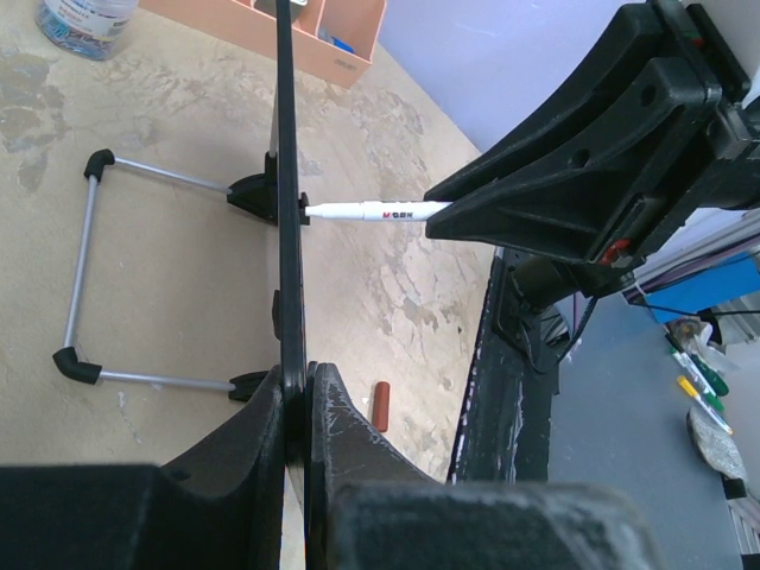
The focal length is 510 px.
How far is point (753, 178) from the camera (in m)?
0.203
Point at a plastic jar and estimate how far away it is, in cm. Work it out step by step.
Position in the image: (81, 24)
Opposite edges: (42, 30), (122, 30)
Apparent size = 122 - 42 = 80 px
True size ≈ 5.4 cm
Depth = focal length · true size / apparent size = 510 · 5.4 / 80 = 34.4 cm
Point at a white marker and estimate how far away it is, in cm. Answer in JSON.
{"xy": [350, 210], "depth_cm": 25.2}
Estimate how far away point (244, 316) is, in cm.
36.2
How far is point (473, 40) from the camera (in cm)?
73.2
